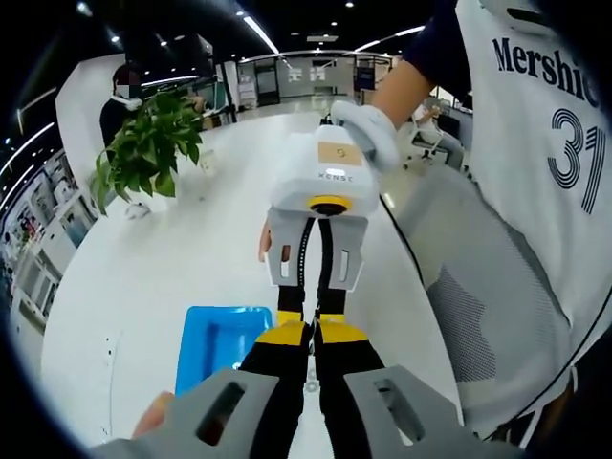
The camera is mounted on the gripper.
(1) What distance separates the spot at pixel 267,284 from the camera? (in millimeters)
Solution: 318 mm.
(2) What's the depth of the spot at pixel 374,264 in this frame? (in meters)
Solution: 0.331 m.
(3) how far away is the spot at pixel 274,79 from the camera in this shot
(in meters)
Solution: 4.801 m.
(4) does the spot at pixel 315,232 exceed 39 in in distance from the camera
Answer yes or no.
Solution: No.
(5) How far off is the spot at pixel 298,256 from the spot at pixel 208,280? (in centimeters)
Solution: 24.6 cm.
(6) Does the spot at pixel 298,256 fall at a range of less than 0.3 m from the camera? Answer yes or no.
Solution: Yes.
